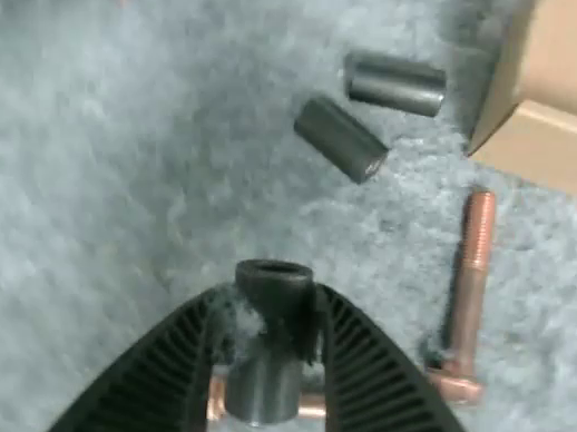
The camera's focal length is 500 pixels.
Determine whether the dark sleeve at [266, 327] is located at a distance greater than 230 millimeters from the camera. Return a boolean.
False

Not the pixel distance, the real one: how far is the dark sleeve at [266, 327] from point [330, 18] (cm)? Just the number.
13.9

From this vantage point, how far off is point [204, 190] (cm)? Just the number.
19.9

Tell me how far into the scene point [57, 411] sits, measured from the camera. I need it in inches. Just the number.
7.4

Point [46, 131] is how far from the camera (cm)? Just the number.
20.8

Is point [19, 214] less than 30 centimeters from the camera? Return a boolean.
True

